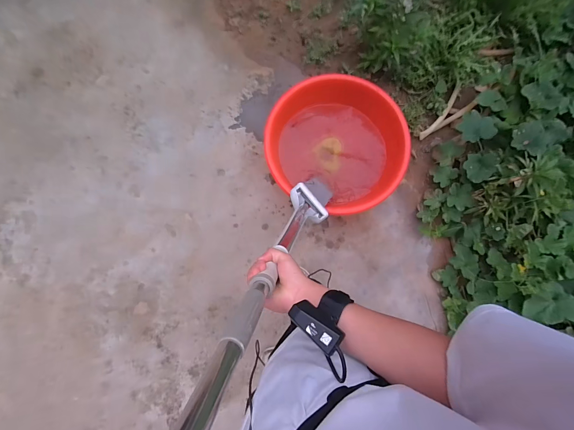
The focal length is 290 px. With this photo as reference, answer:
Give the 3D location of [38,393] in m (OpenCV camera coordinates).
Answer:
(-1.137, 0.815, 1.305)

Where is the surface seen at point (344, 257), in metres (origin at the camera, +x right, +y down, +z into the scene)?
(0.280, 0.207, 1.389)

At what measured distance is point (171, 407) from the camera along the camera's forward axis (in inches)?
50.98

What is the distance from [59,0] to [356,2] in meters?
1.593

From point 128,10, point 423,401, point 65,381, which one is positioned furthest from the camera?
point 128,10

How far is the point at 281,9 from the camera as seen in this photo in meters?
1.505

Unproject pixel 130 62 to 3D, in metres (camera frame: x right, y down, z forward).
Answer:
(-0.818, -0.795, 1.491)

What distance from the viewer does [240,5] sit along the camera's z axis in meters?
1.518

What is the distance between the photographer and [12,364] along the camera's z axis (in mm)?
1316

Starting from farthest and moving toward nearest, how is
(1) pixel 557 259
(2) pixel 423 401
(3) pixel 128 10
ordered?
(3) pixel 128 10, (1) pixel 557 259, (2) pixel 423 401

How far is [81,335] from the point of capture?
1330 millimetres

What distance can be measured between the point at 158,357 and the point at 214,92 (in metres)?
1.328

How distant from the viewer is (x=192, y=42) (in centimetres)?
151.2

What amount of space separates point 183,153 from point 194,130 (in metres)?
0.131

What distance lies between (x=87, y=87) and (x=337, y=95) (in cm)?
127.3

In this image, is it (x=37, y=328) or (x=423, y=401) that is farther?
(x=37, y=328)

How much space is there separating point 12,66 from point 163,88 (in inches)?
31.22

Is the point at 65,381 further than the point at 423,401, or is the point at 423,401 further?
the point at 65,381

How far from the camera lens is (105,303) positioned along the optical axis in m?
1.325

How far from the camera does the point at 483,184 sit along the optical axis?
4.147 feet

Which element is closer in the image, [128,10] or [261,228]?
[261,228]

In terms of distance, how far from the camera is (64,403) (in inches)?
51.32

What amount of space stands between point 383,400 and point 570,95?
1.765 metres
